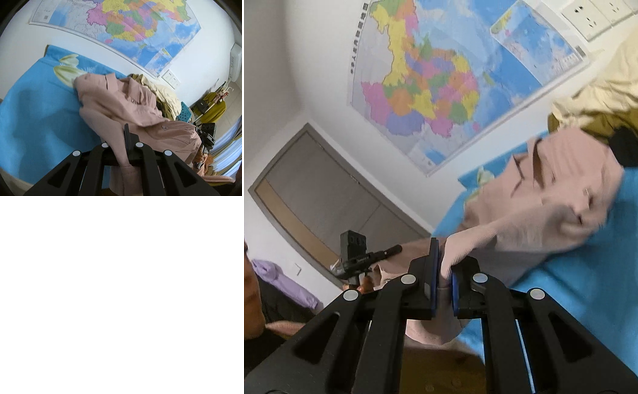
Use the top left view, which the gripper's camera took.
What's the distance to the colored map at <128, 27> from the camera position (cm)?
35.1 centimeters
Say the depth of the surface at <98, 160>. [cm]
6.1 centimeters
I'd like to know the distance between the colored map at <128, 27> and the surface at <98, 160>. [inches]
20.4 inches
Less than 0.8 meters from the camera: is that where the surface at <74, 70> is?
Yep
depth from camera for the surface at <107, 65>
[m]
0.501 meters
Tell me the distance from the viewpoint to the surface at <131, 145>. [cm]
8.7 centimeters
